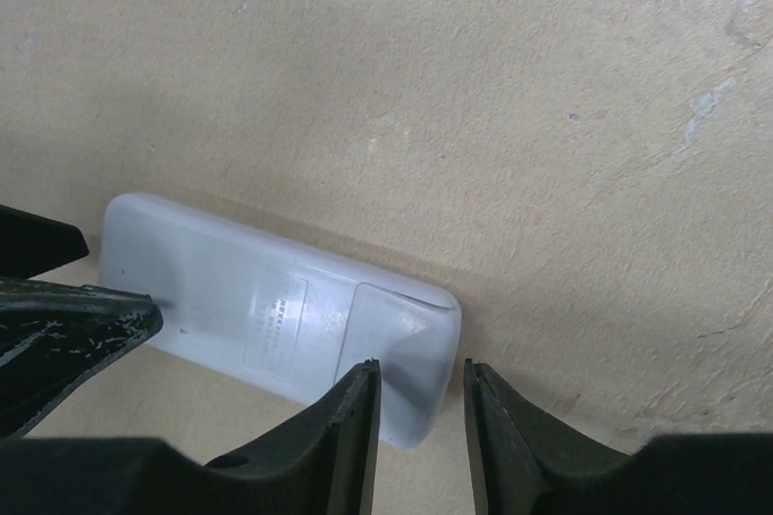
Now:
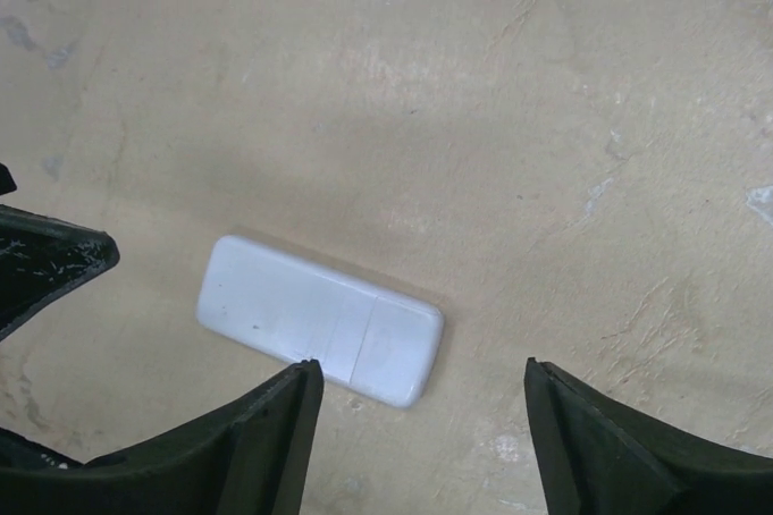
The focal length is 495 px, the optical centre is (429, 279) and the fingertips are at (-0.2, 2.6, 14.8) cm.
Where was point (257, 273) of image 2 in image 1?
[173, 252]
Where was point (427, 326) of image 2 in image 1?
[437, 324]
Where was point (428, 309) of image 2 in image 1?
[437, 298]
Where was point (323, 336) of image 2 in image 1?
[283, 342]
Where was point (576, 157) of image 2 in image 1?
[672, 43]
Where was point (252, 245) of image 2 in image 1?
[161, 207]
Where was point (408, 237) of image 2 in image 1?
[395, 186]
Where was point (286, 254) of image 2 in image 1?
[213, 221]
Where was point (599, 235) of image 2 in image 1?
[705, 177]
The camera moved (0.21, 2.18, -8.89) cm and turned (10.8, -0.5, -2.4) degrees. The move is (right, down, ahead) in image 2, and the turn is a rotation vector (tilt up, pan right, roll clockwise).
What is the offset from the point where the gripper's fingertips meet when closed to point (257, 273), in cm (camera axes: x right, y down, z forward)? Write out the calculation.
Match in image 1: (173, 252)
Lens distortion: small
Corrected for the turn = (173, 252) rotated by (-10.8, 0.5, 2.4) degrees = (176, 335)
Shift in x = 176 - 257 = -81 px
Pixels from centre = 176 - 429 = -253 px
Depth = (focal length × move right - pixels from centre × move ahead) / shift = (495 × 0.21 - (-253) × (-8.89)) / (-81) = (103.95 - 2249.17) / (-81) = -2145.22 / (-81) = 26.5 cm
Right of the camera = (x - centre x) × depth / focal length = (257 - 429) × 26.5 / 495 = -9.2 cm
Down from the camera = (y - centre y) × depth / focal length = (273 - 279) × 26.5 / 495 = -0.3 cm
Offset = (right, down, depth) - fingertips = (-9.2, -0.3, 26.5) - (-0.2, 2.6, 14.8) = (-9.0, -2.9, 11.7) cm
Between the fingers? no
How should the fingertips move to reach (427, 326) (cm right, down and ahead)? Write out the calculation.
Match in image 1: (437, 324)
Lens distortion: small
Corrected for the turn = (437, 324) rotated by (-10.8, 0.5, 2.4) degrees = (438, 421)
Shift in y = 421 - 326 = 95 px
Pixels from centre = 421 - 279 = 142 px
Depth = (focal length × move down - pixels from centre × move ahead) / shift = (495 × 2.18 - 142 × (-8.89)) / 95 = (1079.1 - (-1262.38)) / 95 = 2341.48 / 95 = 24.6 cm
Right of the camera = (x - centre x) × depth / focal length = (427 - 429) × 24.6 / 495 = -0.1 cm
Down from the camera = (y - centre y) × depth / focal length = (326 - 279) × 24.6 / 495 = 2.3 cm
Offset = (right, down, depth) - fingertips = (-0.1, 2.3, 24.6) - (-0.2, 2.6, 14.8) = (0.1, -0.3, 9.8) cm
Between the fingers? no
